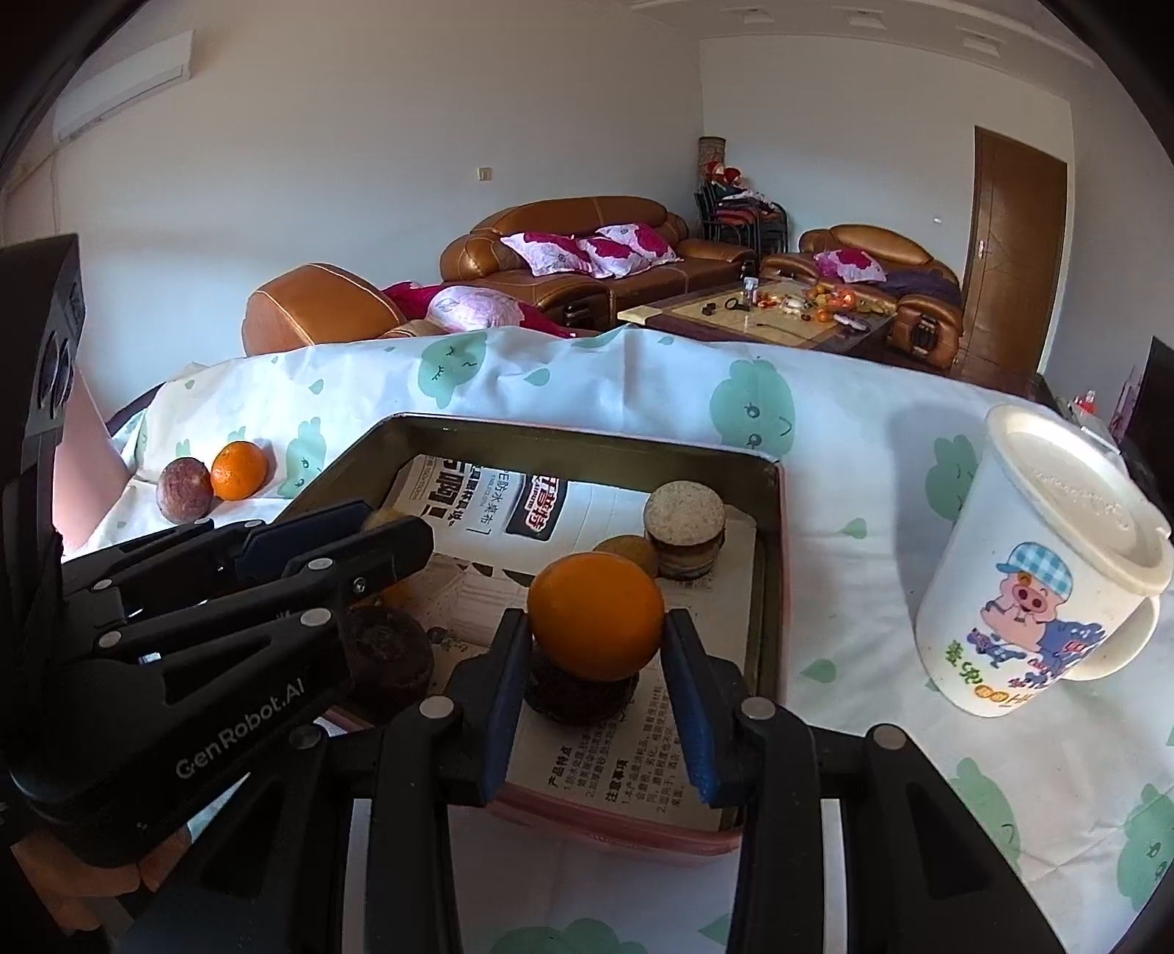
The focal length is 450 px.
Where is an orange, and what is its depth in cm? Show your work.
Location: (596, 610)
Opposite edges: (585, 679), (603, 552)
Apparent span = √((603 − 585)² + (679 − 552)²) = 128 px
Physical span ≈ 3.4 cm
Distance from the camera = focal length × physical span / apparent span = 450 × 3.4 / 128 = 12.0 cm
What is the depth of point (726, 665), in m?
0.090
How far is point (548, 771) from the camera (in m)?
0.127
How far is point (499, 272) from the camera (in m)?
2.183
